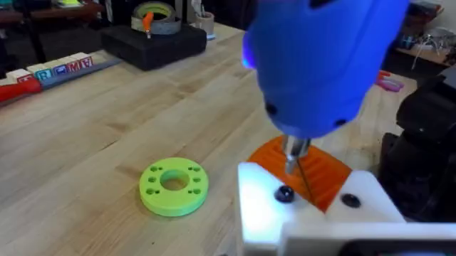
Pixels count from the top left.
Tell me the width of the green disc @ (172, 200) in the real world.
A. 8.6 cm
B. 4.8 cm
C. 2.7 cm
A
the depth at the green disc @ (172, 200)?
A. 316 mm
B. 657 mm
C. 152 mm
A
